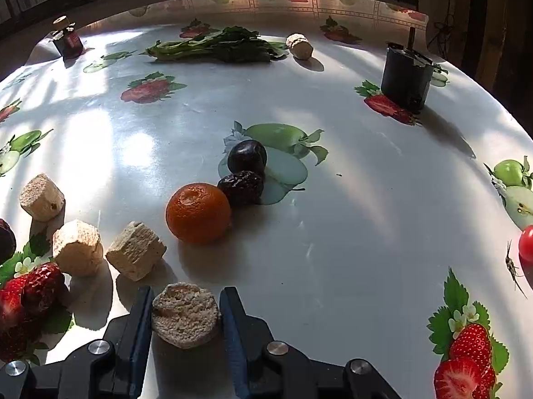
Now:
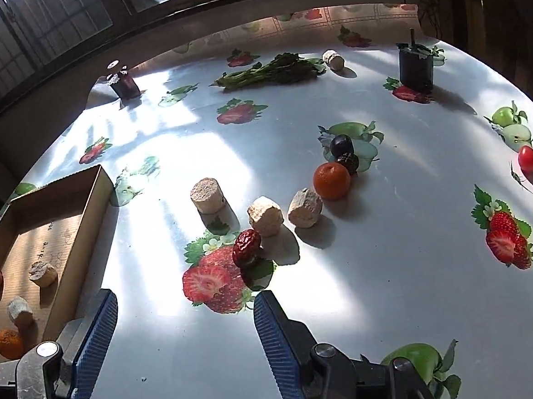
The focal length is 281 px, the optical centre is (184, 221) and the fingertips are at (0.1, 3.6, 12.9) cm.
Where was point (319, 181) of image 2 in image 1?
[171, 212]
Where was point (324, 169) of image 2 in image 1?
[184, 194]
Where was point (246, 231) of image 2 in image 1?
[44, 265]
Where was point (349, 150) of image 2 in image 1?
[253, 167]
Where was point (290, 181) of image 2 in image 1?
[151, 195]
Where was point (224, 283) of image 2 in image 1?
[15, 324]
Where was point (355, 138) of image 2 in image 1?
[281, 148]
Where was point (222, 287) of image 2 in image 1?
[13, 328]
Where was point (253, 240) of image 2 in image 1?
[48, 280]
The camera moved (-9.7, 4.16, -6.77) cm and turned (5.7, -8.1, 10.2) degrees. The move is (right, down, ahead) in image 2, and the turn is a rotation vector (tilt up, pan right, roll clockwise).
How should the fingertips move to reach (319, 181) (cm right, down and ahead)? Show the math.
Match in image 1: (171, 212)
Lens distortion: too large to triangulate
Depth ~ 21.0 cm
Right of the camera ~ 11.1 cm
Down from the camera ~ -3.3 cm
Offset = (right, down, depth) - fingertips = (11.1, -3.3, 21.0) - (0.1, 3.6, 12.9) = (11.0, -6.9, 8.1) cm
Between the fingers? no
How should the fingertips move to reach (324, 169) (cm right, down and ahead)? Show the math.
Match in image 1: (184, 194)
Lens distortion: too large to triangulate
Depth ~ 20.9 cm
Right of the camera ~ 11.6 cm
Down from the camera ~ -4.4 cm
Offset = (right, down, depth) - fingertips = (11.6, -4.4, 20.9) - (0.1, 3.6, 12.9) = (11.5, -8.0, 8.0) cm
Between the fingers? no
